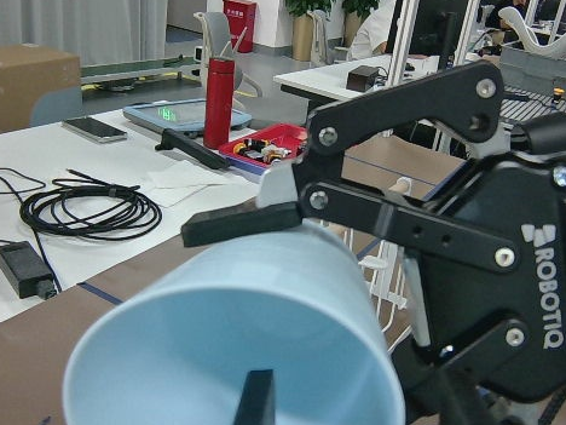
please estimate depth for the point at 510,291
Roughly is fine. Don't use digits. Answer: Seventeen centimetres.
How much distance separates the camera from the point at 483,188? Roughly is fine. Don't use digits. Answer: Seventeen centimetres.
The point at 202,254 closer than 7 centimetres to the lens? Reply YES or NO. Answer: NO.
Let me know the depth of the point at 554,214. Roughly is fine. Don't use digits. Answer: Seventeen centimetres.
Between the point at 537,373 and the point at 126,118, which is at greater depth? Answer: The point at 126,118.
